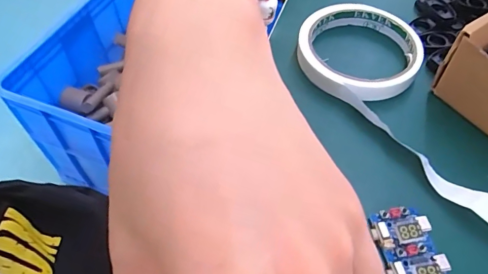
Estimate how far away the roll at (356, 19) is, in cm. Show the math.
Edge pixels: (296, 53), (424, 53)
Physical size ≈ 9.8 cm
Size in pixels = 424 - 296 = 128 px
Focal length ≈ 400 px
Distance from the camera = focal length · physical size / size in pixels = 400 · 9.8 / 128 = 30.6 cm
